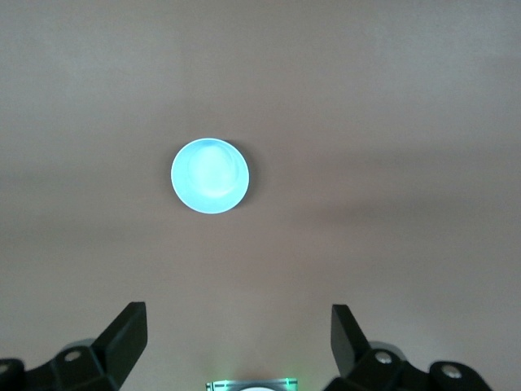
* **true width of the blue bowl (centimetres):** 12.1
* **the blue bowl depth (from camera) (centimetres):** 52.6
